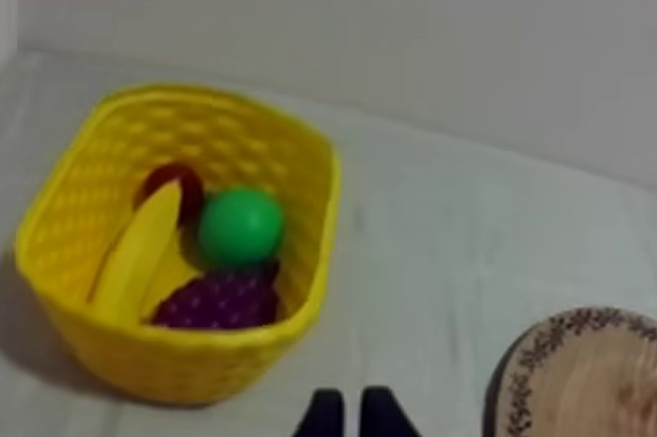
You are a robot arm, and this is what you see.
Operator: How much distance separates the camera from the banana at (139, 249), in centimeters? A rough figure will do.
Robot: 42 cm
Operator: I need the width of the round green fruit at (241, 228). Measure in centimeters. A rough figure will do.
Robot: 6 cm
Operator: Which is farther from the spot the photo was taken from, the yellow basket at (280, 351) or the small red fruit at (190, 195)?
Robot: the small red fruit
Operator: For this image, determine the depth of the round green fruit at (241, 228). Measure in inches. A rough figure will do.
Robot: 17 in
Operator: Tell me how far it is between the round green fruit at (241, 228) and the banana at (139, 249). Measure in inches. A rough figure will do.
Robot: 3 in
